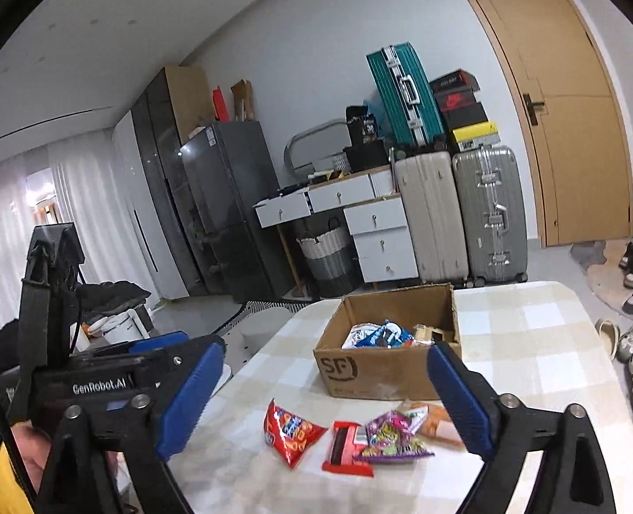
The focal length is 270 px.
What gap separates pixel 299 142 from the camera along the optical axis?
248.5cm

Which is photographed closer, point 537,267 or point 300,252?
point 537,267

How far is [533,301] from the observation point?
1.532 feet

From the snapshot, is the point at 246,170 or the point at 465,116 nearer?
the point at 465,116

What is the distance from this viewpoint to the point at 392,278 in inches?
79.77

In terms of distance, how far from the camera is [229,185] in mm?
2372

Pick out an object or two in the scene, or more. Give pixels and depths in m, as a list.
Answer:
- table [535, 346]: 0.352 m
- open brown cardboard box [383, 370]: 0.367 m
- shiny red bag [288, 430]: 0.328 m
- flat red bar packet [346, 448]: 0.296 m
- orange packet [430, 417]: 0.293 m
- purple candy bag [390, 437]: 0.276 m

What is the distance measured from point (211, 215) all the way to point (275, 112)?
1.241 m

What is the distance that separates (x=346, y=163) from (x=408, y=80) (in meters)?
0.842

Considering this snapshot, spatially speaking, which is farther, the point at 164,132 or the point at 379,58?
the point at 164,132

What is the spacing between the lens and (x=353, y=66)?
200.0cm

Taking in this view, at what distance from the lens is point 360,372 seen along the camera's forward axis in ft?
1.267

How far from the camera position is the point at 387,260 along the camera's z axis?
1.996 m

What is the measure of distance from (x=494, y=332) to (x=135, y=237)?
4.243 meters

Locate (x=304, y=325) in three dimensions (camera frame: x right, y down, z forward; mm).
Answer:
(-33, 187, 728)

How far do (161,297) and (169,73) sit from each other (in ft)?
10.246

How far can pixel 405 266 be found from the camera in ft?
6.348

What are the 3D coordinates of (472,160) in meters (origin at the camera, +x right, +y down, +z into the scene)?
(0.931, -0.596, 1.391)
